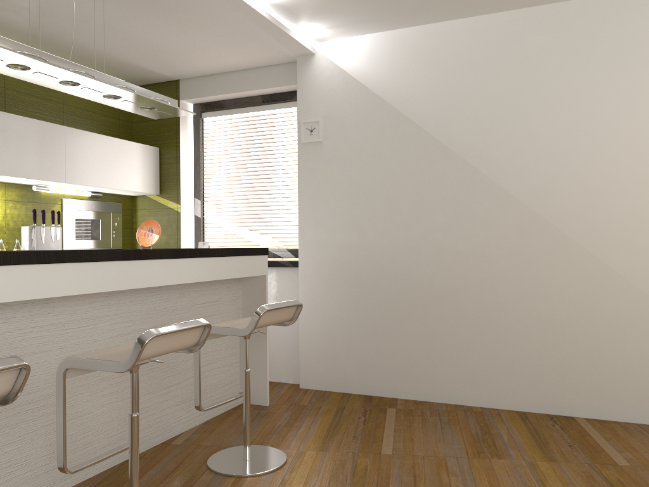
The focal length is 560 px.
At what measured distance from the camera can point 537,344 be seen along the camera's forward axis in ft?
12.5

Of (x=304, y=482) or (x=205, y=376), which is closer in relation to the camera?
(x=304, y=482)

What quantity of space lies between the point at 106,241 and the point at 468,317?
10.5 ft

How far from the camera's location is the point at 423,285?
412 cm

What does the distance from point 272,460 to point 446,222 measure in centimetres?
204

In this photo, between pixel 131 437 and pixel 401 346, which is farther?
pixel 401 346

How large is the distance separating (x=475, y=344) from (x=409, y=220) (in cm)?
100

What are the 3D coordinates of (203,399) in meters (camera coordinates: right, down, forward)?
(-0.79, 1.02, 3.67)

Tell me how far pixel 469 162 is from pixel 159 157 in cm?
285

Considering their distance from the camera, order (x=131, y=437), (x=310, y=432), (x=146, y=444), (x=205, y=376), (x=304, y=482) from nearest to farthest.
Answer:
(x=131, y=437), (x=304, y=482), (x=146, y=444), (x=310, y=432), (x=205, y=376)

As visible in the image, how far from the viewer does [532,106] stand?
382 centimetres

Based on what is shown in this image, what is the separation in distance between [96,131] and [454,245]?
324 cm

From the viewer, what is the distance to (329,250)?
14.5 feet

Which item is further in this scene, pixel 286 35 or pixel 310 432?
pixel 286 35

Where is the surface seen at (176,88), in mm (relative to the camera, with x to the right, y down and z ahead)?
(-1354, -1418, 5143)

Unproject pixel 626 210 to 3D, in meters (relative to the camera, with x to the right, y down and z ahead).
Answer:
(1.93, -0.21, 3.59)

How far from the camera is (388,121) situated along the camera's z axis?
422 centimetres

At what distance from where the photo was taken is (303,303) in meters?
4.51

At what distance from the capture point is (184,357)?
11.5 feet

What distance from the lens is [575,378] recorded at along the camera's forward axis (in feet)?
12.2

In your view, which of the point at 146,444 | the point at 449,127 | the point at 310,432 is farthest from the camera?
the point at 449,127

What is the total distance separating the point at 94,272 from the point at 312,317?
217 cm

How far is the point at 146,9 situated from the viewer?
3.60 m
